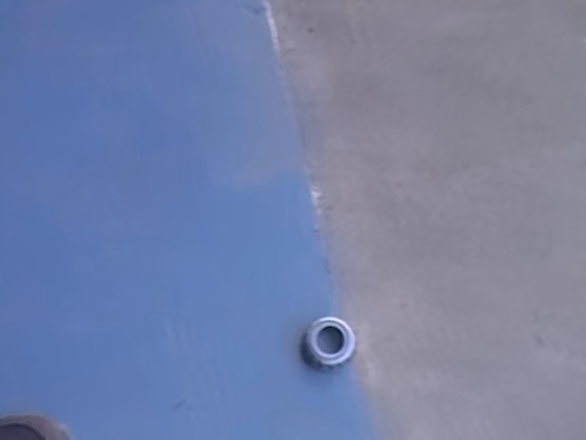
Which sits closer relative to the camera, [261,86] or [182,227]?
[182,227]

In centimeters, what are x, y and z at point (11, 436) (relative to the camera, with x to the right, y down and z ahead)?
(-25.1, 19.3, 54.4)

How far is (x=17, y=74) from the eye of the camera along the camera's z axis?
2.669 feet

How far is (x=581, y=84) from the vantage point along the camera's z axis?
81.1 cm

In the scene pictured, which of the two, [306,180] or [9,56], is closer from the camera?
[306,180]

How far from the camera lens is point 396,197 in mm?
718

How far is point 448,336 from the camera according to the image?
0.643 meters

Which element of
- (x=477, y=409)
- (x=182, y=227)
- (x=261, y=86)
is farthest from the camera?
(x=261, y=86)

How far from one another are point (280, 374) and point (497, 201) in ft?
1.066

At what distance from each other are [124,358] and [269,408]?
0.160 metres

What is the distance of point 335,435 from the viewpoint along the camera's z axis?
0.597 metres

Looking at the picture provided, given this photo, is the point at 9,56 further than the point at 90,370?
Yes

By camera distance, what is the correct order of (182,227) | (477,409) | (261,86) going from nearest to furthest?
1. (477,409)
2. (182,227)
3. (261,86)

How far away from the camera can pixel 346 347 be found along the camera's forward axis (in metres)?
0.618

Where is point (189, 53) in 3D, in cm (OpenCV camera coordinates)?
(-13.9, -22.3, 82.0)

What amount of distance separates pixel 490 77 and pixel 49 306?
0.618 meters

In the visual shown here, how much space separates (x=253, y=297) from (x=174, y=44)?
0.377 m

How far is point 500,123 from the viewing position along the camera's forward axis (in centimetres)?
77.7

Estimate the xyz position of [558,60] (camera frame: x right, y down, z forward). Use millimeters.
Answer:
(361, -216, 831)

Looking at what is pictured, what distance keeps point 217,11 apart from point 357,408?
1.870 feet

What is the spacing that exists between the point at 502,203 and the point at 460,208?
50 mm

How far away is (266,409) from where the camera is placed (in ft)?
1.991

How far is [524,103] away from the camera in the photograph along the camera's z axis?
0.794 metres
